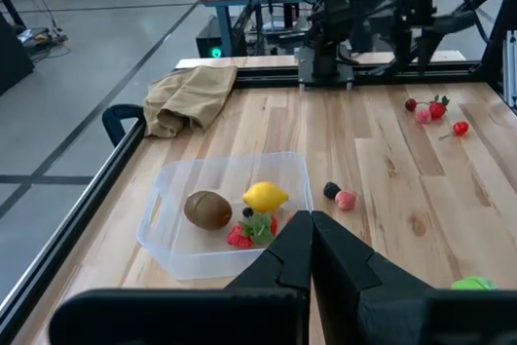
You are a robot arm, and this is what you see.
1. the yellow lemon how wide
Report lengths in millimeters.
46
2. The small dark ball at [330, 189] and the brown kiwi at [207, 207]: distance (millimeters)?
176
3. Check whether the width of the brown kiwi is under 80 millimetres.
yep
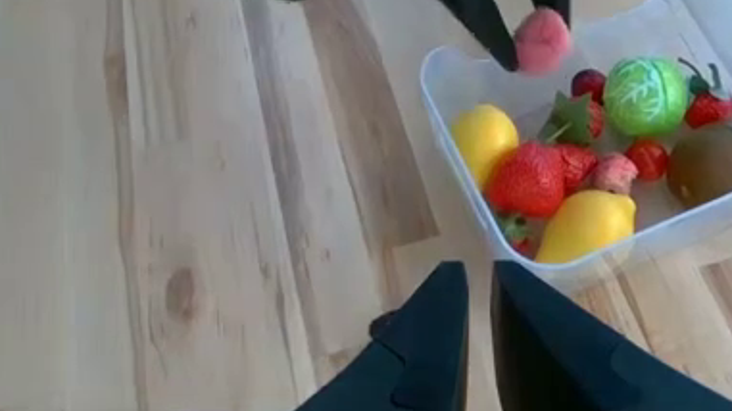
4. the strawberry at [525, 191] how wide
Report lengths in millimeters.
40
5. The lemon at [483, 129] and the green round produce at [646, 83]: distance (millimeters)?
99
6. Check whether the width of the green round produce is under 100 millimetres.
yep
